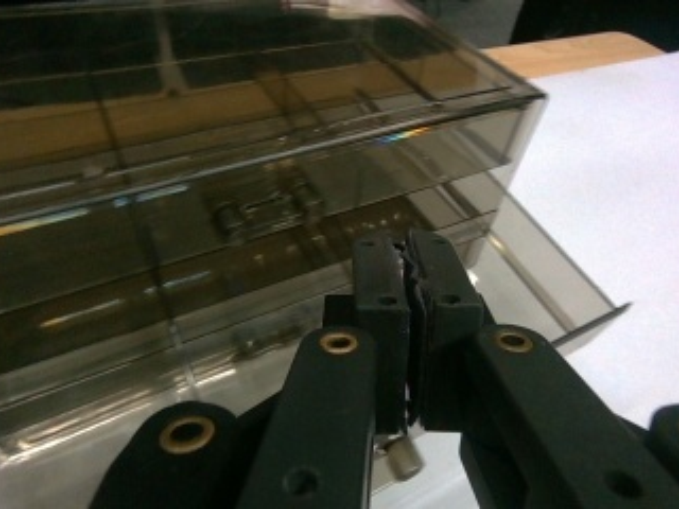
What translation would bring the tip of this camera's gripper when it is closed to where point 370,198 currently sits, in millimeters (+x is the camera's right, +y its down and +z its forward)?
(-2, -28, 58)

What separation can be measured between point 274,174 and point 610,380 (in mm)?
185

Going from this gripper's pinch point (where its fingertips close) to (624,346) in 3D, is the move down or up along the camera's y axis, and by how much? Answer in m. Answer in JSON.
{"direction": "down", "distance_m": 0.039}

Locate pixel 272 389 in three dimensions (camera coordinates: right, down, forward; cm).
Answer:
(-2.9, 5.8, 20.0)

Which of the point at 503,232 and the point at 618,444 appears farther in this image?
the point at 503,232

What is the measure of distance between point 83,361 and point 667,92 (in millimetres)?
506

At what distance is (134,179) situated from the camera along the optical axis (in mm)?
126

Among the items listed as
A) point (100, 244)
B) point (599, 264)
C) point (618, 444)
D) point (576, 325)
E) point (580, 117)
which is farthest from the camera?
point (580, 117)

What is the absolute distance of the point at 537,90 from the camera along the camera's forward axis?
0.177 m

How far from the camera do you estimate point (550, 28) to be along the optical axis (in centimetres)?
117.6

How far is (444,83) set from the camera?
0.691 feet

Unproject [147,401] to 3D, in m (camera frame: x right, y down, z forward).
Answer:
(-0.079, 0.061, 0.192)

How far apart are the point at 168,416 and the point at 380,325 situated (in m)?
0.035

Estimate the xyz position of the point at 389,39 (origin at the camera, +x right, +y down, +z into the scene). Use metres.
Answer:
(0.027, -0.114, 0.243)

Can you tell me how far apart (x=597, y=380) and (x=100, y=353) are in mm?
216

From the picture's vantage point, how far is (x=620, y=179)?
12.66 inches

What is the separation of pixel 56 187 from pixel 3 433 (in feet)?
0.354

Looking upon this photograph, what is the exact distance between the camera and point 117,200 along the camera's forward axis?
0.123 m

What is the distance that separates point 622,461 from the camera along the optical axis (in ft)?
0.162

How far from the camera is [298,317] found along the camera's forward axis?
204 mm

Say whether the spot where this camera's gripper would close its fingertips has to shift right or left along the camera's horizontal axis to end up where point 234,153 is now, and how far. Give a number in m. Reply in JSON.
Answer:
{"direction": "left", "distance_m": 0.044}

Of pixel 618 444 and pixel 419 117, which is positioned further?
pixel 419 117

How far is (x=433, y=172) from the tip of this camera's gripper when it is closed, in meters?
0.081

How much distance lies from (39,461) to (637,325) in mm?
279

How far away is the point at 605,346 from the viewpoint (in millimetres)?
225

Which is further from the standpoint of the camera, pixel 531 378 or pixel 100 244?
pixel 100 244

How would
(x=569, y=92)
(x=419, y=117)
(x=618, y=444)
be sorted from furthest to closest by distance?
(x=569, y=92), (x=419, y=117), (x=618, y=444)
